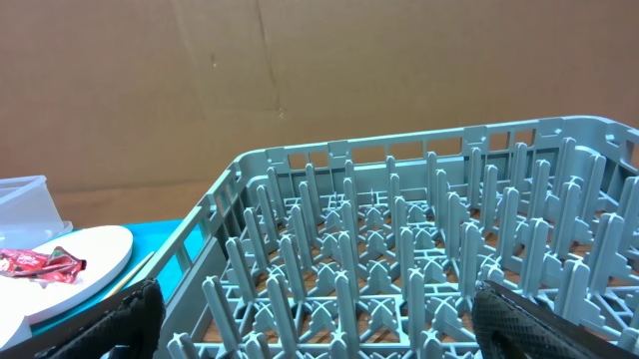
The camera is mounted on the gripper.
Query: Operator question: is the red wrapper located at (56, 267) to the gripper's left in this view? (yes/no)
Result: yes
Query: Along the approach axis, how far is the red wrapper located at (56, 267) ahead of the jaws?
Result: 0.23 m
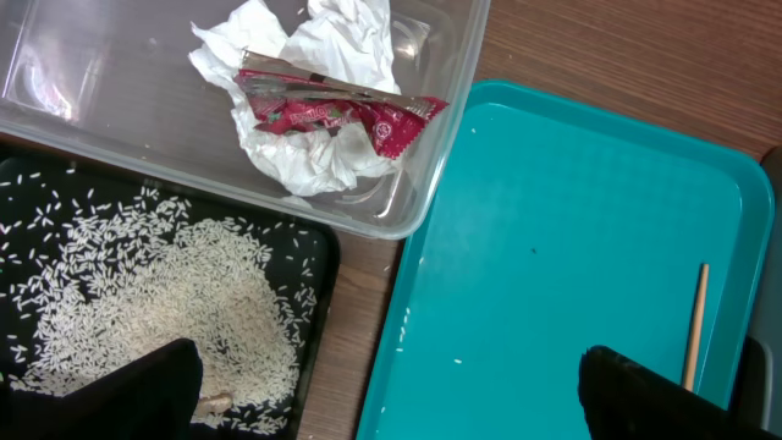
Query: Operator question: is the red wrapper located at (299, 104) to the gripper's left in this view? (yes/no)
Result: yes
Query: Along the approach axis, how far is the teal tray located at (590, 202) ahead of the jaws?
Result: 0.24 m
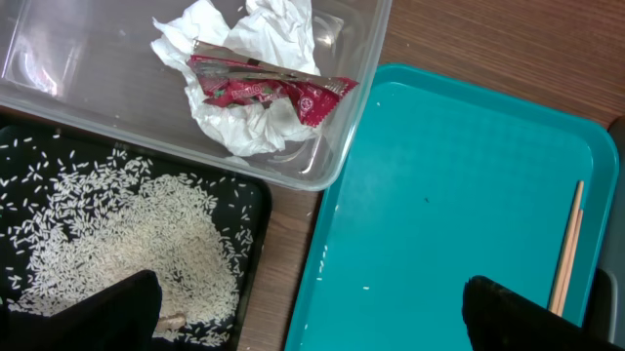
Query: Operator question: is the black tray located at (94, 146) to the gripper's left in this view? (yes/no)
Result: yes
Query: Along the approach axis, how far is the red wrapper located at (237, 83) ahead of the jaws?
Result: 0.19 m
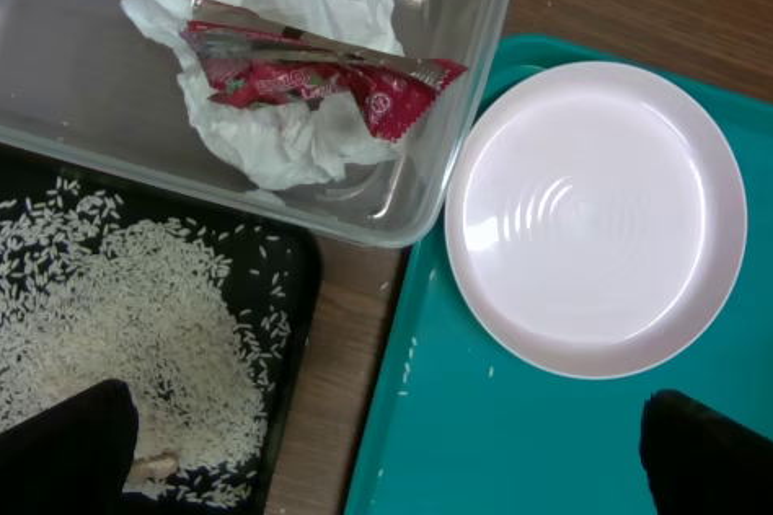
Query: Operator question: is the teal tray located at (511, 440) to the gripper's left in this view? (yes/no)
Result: no
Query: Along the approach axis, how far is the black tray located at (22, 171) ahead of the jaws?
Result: 0.21 m
